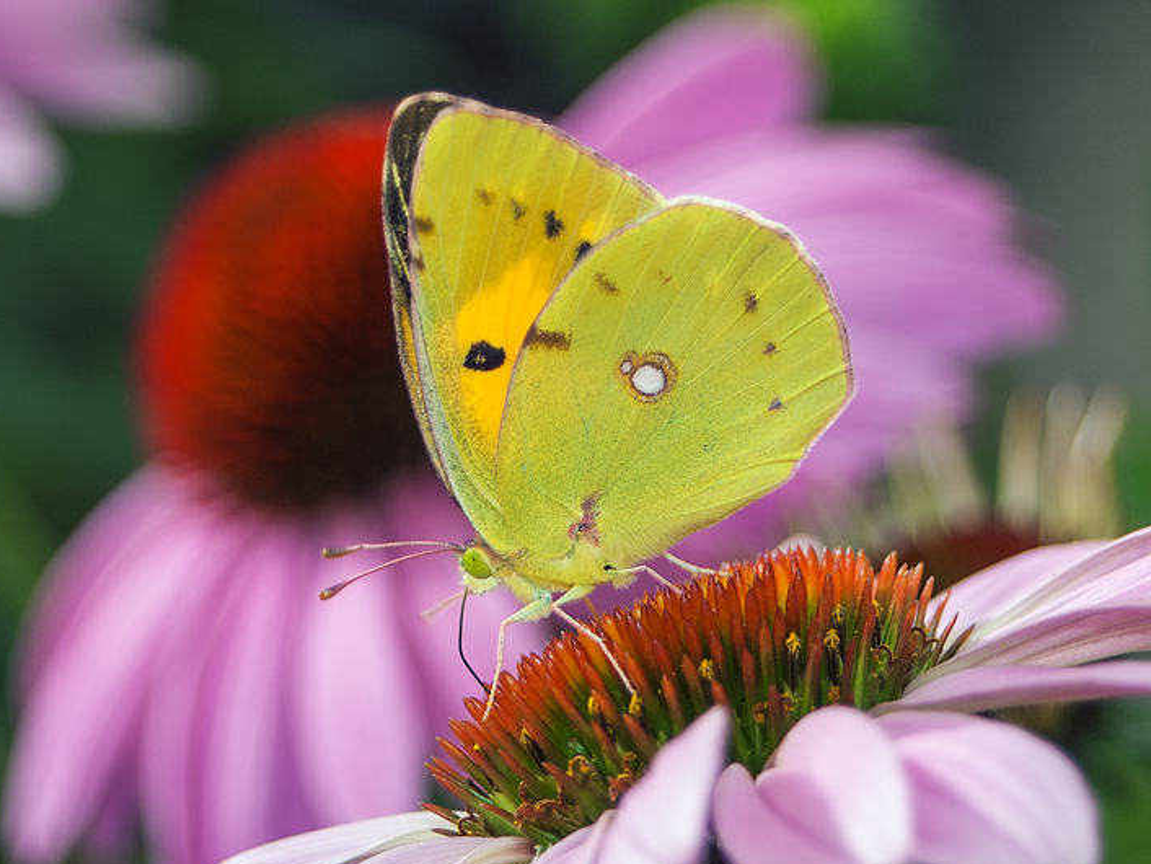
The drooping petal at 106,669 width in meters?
~0.01 m

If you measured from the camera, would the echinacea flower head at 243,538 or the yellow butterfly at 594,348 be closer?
the yellow butterfly

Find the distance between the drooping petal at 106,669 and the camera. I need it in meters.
~0.17 m

